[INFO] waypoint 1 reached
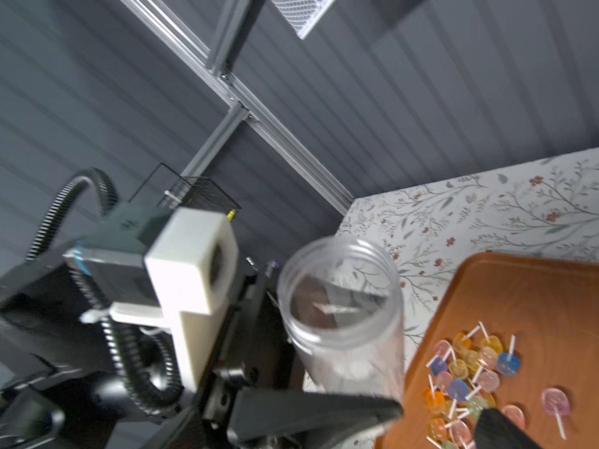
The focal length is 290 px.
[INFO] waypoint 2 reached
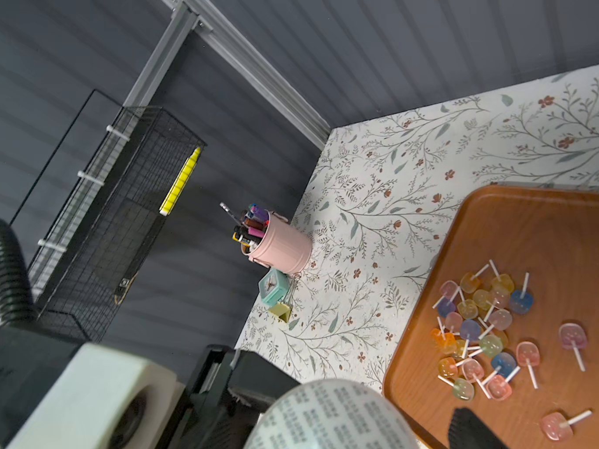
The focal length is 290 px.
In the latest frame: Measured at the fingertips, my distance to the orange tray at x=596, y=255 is 0.322 m.
